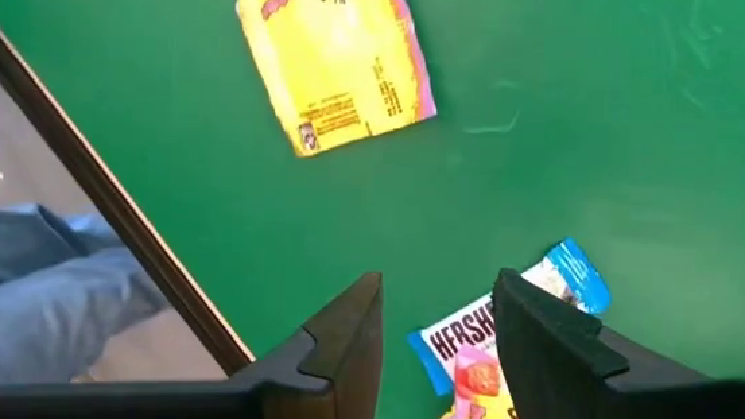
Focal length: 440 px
1. Need to align with the big yellow packet at (326, 19): what's my horizontal and vertical correction (mm)? Count right and up as positive.
[-42, 68]
2. Figure out the distance from the fingertips to the slim white-and-blue candy packet at (565, 275). Give it in mm.
98
3. How far ahead, along the approach direction, is the big yellow packet at (326, 19) from the gripper fingers (mm)?
108
